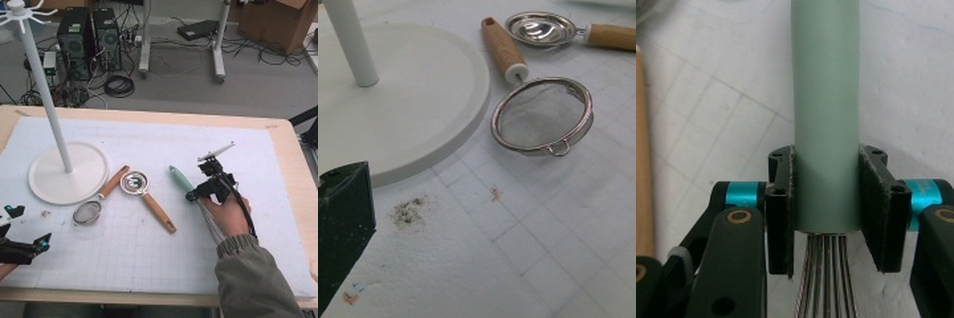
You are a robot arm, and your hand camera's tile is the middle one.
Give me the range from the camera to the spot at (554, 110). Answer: 23.2 centimetres
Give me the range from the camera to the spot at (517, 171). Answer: 19.3 centimetres
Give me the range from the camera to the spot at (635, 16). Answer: 33.5 centimetres
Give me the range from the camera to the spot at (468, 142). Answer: 21.1 centimetres
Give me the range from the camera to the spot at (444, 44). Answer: 28.2 centimetres
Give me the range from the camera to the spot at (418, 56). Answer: 26.9 centimetres
